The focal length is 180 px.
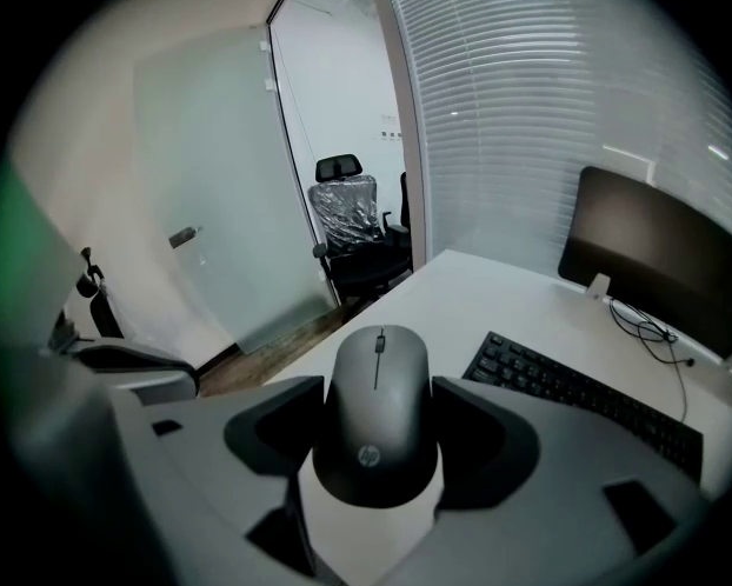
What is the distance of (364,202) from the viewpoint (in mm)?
1261

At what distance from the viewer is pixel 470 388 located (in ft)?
0.212

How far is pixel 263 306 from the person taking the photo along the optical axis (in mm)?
1264

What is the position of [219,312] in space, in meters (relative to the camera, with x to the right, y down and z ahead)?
(-1.063, 0.140, 1.092)

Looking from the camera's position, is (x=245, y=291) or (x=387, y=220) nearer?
(x=245, y=291)

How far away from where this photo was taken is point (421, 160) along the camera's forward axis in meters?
0.415

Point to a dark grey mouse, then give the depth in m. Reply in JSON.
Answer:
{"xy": [378, 404], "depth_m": 0.078}

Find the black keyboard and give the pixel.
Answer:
[593,397]

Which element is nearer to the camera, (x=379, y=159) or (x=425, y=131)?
(x=425, y=131)

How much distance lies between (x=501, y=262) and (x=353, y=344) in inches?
18.39

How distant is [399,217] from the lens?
203.8cm

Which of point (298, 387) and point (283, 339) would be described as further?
point (283, 339)

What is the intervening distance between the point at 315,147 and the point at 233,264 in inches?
45.77

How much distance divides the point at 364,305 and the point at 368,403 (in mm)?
1466

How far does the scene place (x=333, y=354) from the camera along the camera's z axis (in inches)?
10.73

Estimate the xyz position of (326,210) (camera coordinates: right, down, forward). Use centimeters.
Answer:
(-29.4, -61.2, 123.4)

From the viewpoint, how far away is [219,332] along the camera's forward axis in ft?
3.768

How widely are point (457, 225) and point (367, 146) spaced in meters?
1.759

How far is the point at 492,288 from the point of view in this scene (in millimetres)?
319
